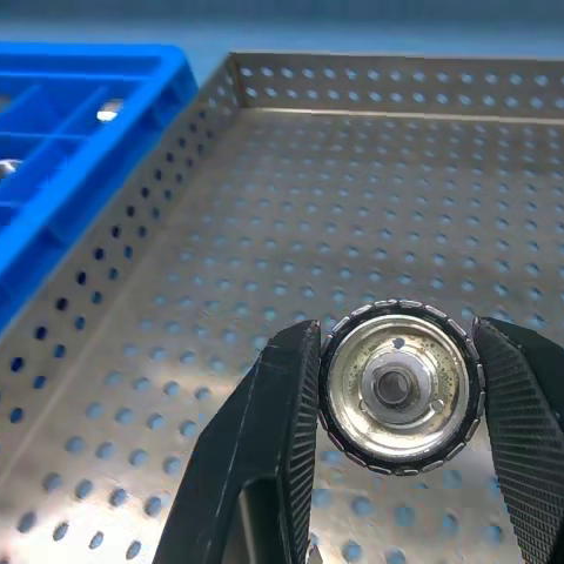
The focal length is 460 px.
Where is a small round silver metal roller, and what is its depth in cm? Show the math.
Position in the image: (402, 378)
Edges: (401, 301), (401, 474)
Size in the image = 474 - 301 = 173 px
True size: about 3.6 cm
Depth = focal length * true size / size in the image = 460 * 3.6 / 173 = 9.6 cm
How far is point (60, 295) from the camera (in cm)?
20.2
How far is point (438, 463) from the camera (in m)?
0.094
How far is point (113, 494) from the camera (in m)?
0.177
